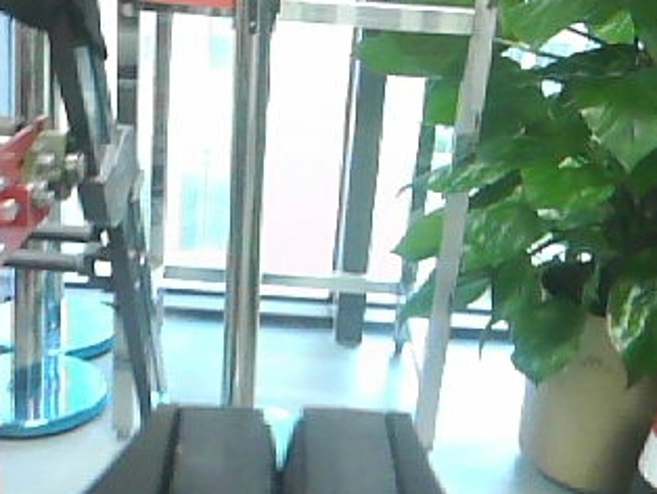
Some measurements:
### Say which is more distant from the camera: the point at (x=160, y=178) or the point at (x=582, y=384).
the point at (x=160, y=178)

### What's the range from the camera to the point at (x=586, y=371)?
about 5.8 feet

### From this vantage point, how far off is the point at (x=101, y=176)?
about 3.2 feet

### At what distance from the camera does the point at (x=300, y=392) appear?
about 7.1 feet

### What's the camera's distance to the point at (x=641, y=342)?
about 5.1 feet

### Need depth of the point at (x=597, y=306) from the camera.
about 5.6 feet

